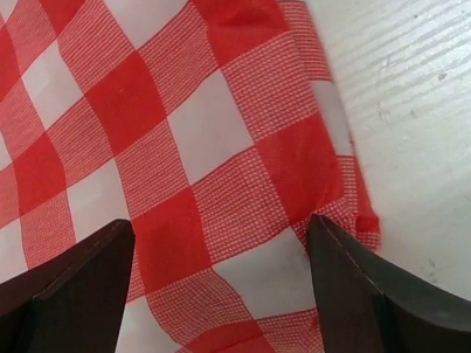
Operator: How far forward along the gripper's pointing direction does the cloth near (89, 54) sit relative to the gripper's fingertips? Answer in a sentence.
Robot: Along the gripper's pointing direction, the cloth near (89, 54) lies ahead of the fingertips by 7 centimetres.
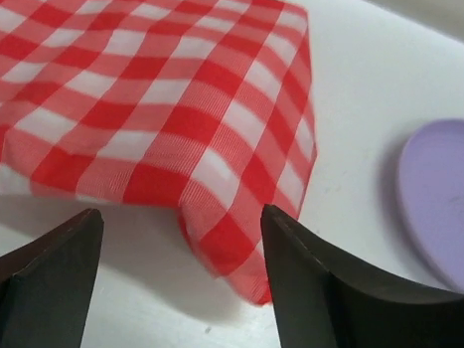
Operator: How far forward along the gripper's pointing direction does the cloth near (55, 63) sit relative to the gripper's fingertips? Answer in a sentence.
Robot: Along the gripper's pointing direction, the cloth near (55, 63) lies ahead of the fingertips by 20 centimetres.
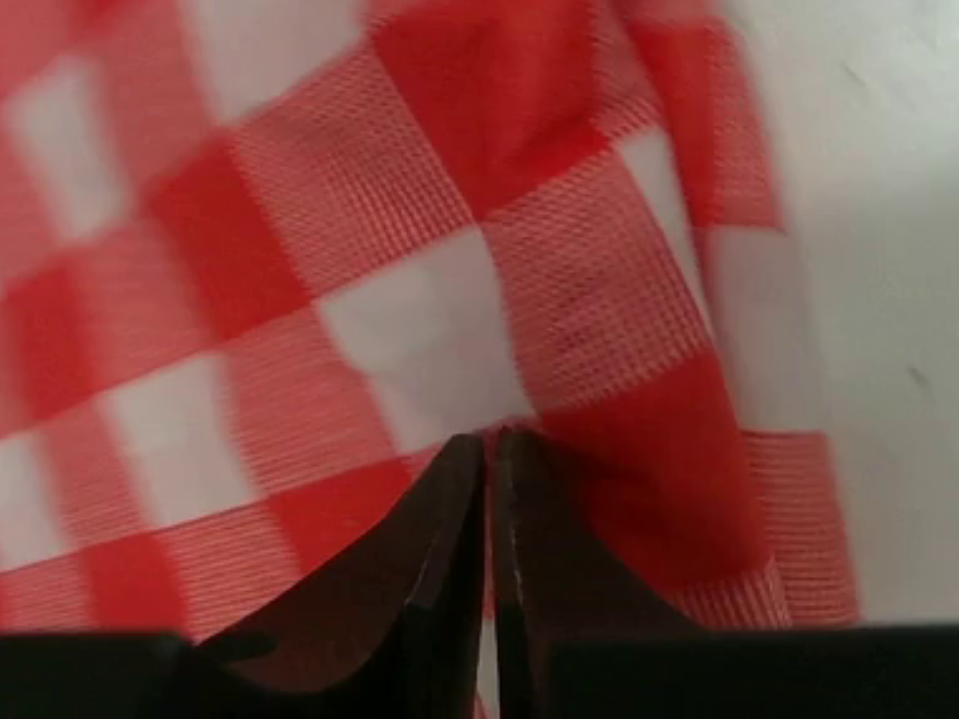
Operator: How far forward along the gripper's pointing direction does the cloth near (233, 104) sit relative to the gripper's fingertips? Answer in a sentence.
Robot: Along the gripper's pointing direction, the cloth near (233, 104) lies ahead of the fingertips by 6 centimetres.
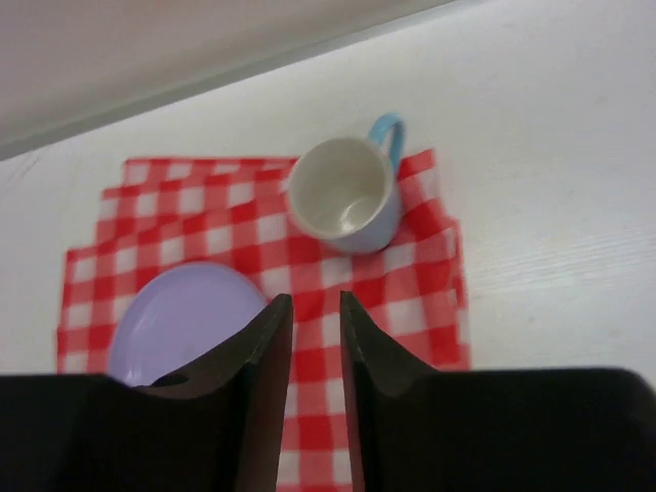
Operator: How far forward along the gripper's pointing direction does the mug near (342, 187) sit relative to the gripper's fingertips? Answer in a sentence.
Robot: Along the gripper's pointing direction, the mug near (342, 187) lies ahead of the fingertips by 19 centimetres.
